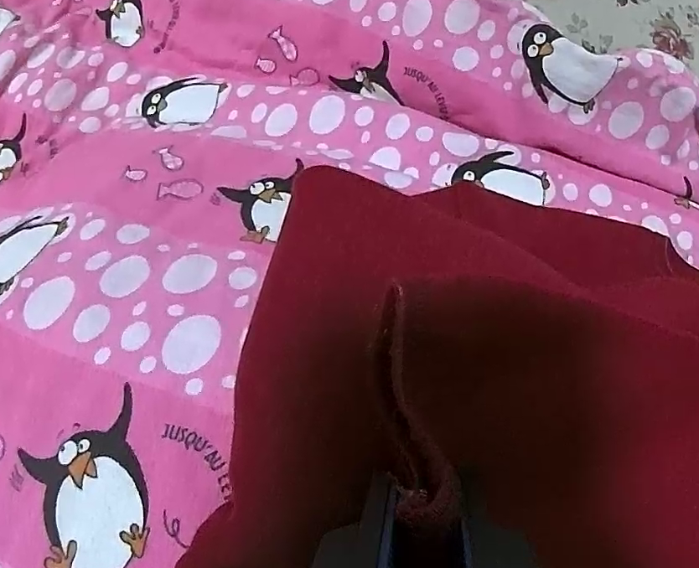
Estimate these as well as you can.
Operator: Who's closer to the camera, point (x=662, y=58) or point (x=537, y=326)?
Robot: point (x=537, y=326)
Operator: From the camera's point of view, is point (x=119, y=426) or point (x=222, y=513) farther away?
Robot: point (x=119, y=426)
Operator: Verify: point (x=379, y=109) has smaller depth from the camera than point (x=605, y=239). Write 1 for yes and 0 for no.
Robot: 0
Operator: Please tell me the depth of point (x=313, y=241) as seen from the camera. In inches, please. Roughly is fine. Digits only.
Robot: 6
